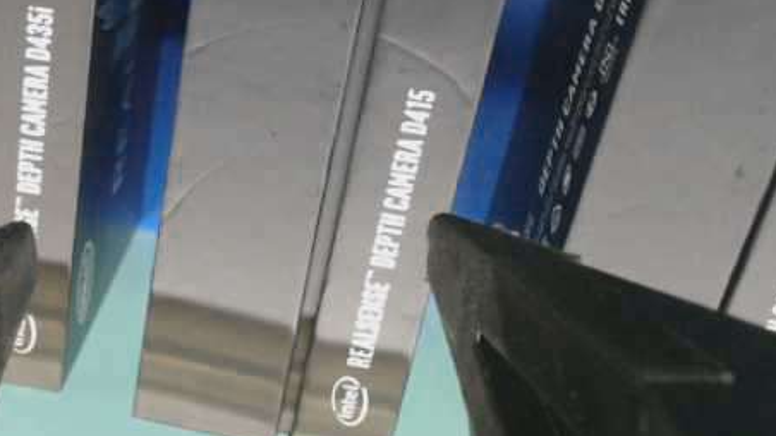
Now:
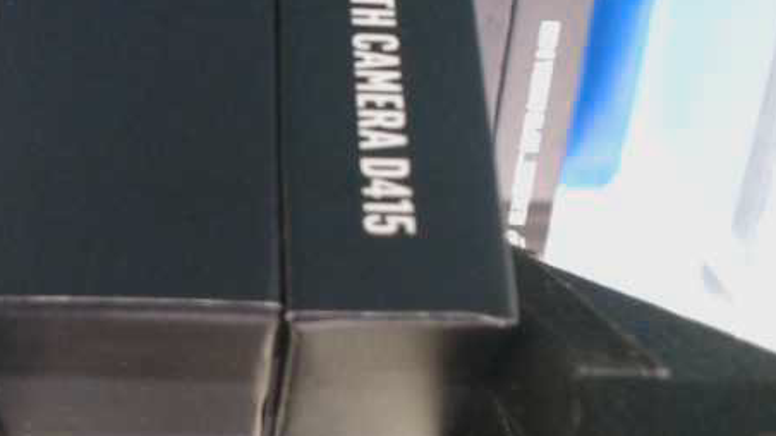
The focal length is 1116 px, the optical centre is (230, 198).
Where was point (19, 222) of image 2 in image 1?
moved
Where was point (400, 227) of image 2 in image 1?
moved
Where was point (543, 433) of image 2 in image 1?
on the gripper
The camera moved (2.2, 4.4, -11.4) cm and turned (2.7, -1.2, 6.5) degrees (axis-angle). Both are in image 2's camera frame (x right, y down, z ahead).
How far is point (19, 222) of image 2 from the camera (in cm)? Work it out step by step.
In image 1: it moved, so can't triangulate
Depth by eye ≈ 9.3 cm
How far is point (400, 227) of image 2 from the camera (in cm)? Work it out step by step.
In image 1: it moved, so can't triangulate
Depth by eye ≈ 9.7 cm
